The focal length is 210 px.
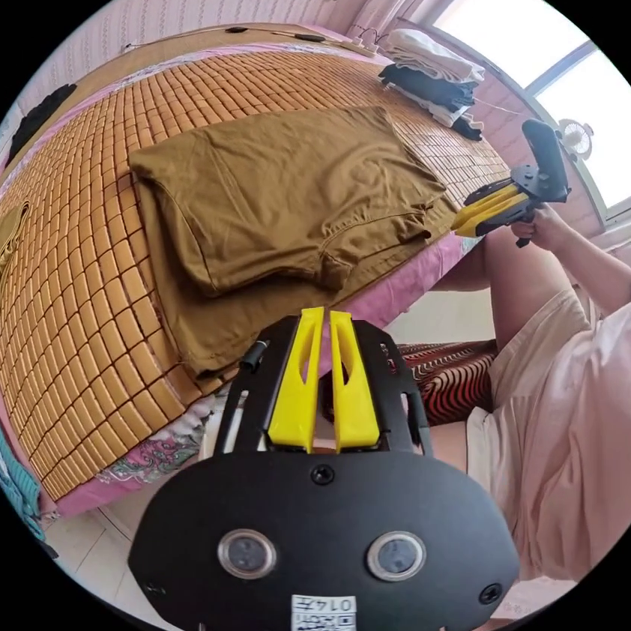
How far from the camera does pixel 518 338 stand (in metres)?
0.295

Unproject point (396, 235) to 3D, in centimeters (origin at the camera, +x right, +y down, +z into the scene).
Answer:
(12.9, -12.9, 30.9)

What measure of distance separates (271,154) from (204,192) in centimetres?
12.7

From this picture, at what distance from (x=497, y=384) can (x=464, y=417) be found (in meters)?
0.100

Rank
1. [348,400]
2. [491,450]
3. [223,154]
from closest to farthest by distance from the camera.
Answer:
[348,400] → [491,450] → [223,154]

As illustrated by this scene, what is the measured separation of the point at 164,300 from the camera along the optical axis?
0.213m

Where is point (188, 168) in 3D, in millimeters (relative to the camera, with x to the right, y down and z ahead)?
(-198, -218, 240)

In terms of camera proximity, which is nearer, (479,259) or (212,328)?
(212,328)

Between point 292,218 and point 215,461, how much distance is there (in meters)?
0.279

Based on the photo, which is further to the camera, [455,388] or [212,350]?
[455,388]

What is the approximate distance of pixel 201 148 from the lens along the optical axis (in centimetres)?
24.4

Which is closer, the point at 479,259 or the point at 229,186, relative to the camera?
the point at 229,186

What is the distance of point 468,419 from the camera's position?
0.859 ft

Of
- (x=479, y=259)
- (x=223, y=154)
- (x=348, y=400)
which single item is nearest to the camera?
(x=348, y=400)

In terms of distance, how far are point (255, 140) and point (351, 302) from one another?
31.1 centimetres

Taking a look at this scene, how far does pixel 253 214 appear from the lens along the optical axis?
0.254 m

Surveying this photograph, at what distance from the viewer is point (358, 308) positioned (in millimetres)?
284

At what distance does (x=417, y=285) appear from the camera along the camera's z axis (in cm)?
33.3

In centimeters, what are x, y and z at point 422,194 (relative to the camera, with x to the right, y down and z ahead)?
(21.0, -24.2, 34.4)

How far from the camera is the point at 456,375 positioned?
1.050ft

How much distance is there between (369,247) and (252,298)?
180 millimetres

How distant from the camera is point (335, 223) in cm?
28.5

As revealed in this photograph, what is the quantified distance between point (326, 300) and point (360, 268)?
70 mm
